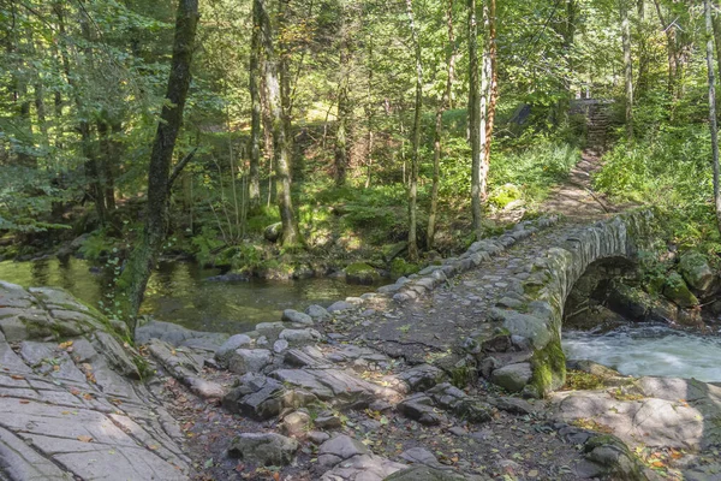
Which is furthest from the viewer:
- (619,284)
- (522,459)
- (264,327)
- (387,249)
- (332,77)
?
(332,77)

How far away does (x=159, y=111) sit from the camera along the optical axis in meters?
5.59

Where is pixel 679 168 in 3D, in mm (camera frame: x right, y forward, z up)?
(10166, 15328, 2278)

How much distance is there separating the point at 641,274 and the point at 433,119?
12.8 meters

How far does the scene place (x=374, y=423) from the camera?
13.4 ft

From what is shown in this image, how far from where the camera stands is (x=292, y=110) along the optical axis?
19516 mm

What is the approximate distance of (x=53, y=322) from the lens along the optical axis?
396 cm

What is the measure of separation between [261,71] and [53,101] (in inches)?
290

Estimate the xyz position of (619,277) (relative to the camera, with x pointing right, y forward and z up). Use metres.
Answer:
(6.80, 12.64, -0.96)

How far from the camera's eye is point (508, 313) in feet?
19.8

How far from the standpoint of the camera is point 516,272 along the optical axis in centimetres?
817

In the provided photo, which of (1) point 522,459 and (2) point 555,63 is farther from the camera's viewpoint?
(2) point 555,63

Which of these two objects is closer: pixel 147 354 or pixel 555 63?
pixel 147 354

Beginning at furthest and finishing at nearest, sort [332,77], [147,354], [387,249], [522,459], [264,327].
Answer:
[332,77] > [387,249] > [264,327] > [147,354] > [522,459]

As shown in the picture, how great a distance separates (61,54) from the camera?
6.59 m

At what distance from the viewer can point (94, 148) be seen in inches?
651

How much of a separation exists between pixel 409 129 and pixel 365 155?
7.17 ft

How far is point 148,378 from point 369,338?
8.25 feet

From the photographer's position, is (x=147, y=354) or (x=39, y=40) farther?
(x=39, y=40)

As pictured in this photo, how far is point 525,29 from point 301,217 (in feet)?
29.9

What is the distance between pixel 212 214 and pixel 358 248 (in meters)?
6.15

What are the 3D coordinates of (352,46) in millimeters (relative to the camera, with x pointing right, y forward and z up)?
(-297, 18281, 7375)

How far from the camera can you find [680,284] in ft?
38.5
